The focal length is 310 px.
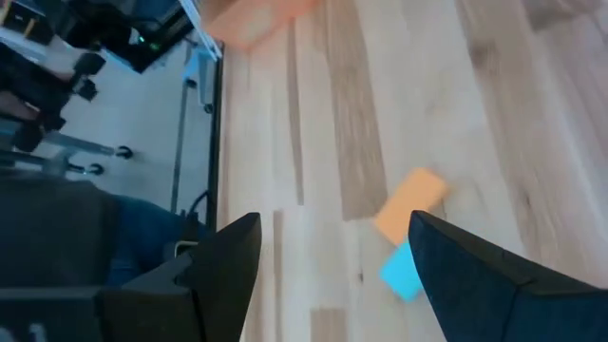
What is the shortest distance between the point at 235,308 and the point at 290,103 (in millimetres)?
315

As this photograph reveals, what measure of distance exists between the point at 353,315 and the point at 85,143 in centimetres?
296.4

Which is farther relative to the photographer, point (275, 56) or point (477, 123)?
point (275, 56)

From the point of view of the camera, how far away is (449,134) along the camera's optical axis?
0.817 ft

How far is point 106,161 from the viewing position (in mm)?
2857

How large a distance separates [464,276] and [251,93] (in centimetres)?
38.9

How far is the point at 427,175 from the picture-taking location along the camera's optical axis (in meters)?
0.237

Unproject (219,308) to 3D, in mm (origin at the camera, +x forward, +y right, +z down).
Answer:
(69, -20, 30)

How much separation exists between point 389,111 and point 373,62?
0.060 meters

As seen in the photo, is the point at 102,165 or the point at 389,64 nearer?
the point at 389,64

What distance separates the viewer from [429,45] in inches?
10.97

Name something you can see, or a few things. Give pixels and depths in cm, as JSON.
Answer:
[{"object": "teal block", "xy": [403, 271], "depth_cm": 23.0}, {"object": "orange block", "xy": [410, 203], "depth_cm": 24.0}]

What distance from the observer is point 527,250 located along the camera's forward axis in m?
0.200

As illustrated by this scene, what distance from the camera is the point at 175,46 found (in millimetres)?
620

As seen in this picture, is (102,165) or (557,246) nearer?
(557,246)

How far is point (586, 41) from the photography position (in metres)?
0.209

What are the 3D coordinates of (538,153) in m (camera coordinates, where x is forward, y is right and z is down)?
(0.210, 0.159, -0.014)

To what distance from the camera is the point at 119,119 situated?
9.672 ft
